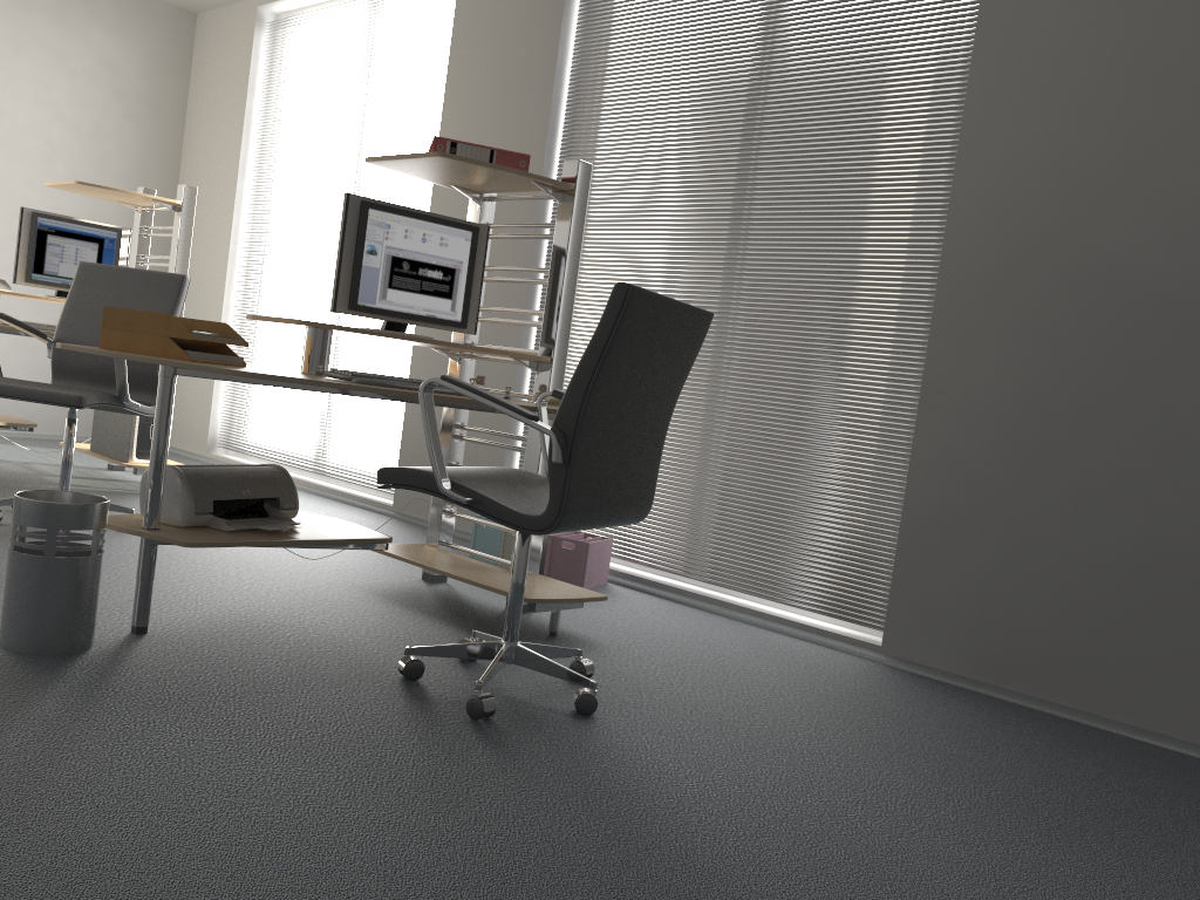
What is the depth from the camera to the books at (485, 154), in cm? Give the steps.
Edges: (432, 142), (529, 163)
Actual size across the line of sight ≈ 33.9 cm
Apparent size = √((529 - 432)² + (163 - 142)²) = 99 px
Focal length ≈ 1040 px
Depth = focal length × actual size / apparent size = 1040 × 33.9 / 99 = 356.1 cm
